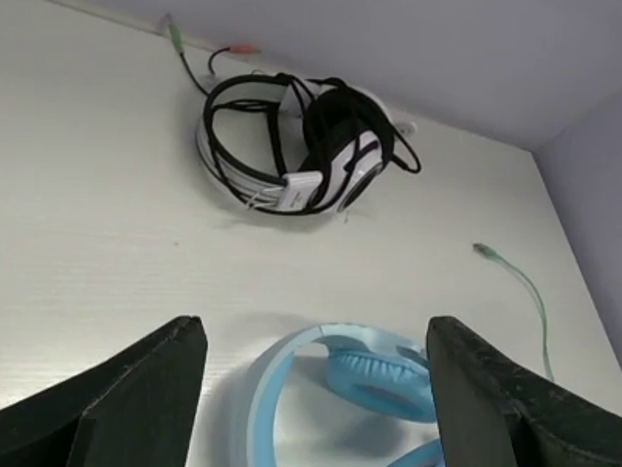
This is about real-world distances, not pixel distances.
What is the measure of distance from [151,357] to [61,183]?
1.339 ft

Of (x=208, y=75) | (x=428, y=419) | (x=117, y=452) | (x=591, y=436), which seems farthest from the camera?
(x=208, y=75)

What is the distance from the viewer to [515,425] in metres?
0.076

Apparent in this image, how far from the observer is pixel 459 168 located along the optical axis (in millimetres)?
835

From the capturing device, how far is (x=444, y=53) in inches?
29.91

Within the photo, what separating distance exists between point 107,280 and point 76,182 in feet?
0.282

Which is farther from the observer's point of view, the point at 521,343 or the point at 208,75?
the point at 521,343

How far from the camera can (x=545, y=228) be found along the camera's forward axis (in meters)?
0.893

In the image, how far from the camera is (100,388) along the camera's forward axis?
0.313ft

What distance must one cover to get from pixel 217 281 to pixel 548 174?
682 millimetres

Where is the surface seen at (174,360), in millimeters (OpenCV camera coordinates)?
(-28, 26, 124)

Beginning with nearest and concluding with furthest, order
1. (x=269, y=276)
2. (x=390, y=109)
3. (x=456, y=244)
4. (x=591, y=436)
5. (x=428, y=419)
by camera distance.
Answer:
1. (x=591, y=436)
2. (x=428, y=419)
3. (x=269, y=276)
4. (x=456, y=244)
5. (x=390, y=109)

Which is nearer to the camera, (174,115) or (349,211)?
(174,115)

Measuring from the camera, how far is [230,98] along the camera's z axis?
61.8cm

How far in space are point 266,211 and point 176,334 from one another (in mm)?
457

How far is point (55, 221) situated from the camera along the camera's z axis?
461 millimetres

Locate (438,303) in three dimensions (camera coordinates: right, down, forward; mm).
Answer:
(142, 78, 670)

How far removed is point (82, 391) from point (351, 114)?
525mm

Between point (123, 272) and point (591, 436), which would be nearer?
point (591, 436)

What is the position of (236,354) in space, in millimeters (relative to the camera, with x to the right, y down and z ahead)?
(-60, 98, 493)

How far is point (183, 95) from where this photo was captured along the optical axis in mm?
602

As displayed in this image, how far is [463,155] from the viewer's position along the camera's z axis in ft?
2.813

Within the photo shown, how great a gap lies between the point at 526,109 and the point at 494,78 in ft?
0.364
